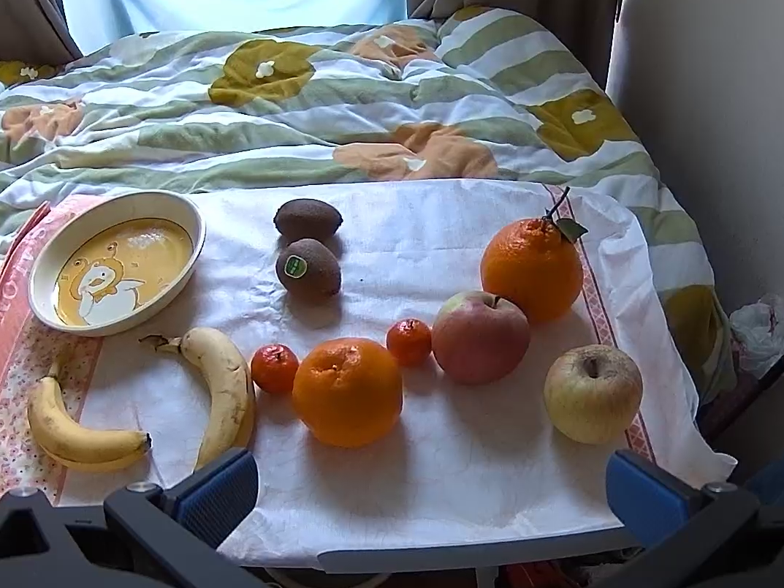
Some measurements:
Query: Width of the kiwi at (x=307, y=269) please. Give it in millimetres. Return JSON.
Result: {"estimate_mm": 50}
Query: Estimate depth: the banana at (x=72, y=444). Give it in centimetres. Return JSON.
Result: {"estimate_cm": 35.1}
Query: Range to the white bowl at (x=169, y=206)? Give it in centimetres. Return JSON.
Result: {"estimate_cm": 53.5}
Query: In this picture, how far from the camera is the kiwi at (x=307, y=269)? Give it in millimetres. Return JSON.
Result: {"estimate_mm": 461}
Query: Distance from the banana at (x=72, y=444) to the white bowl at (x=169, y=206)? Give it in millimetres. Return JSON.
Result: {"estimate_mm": 287}
